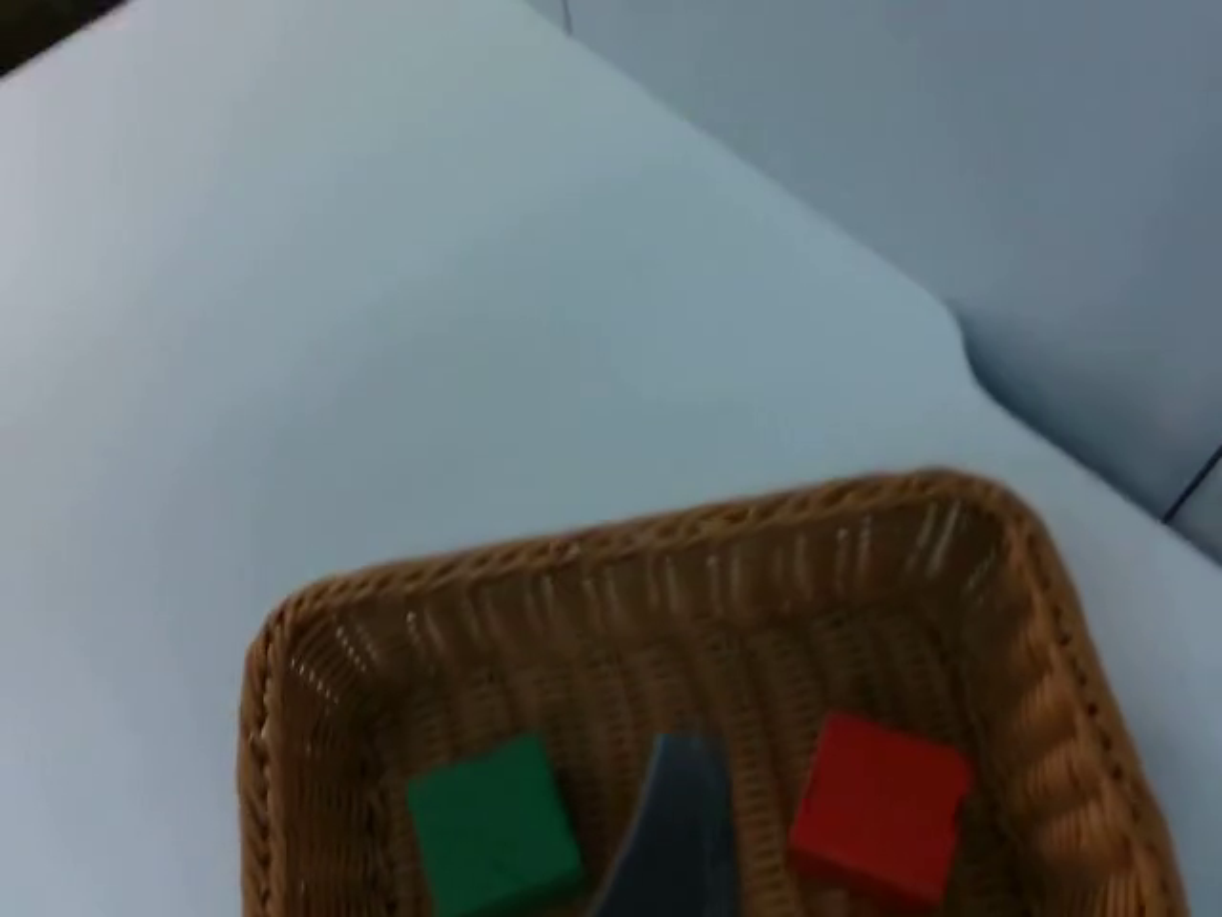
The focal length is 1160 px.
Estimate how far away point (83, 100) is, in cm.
65.0
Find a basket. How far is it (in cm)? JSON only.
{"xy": [632, 539], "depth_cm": 43.0}
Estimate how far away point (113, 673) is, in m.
0.492
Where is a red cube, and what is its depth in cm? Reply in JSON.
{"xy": [879, 807], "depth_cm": 38.0}
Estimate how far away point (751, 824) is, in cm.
43.1
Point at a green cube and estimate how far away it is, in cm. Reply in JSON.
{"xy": [493, 826], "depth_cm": 38.6}
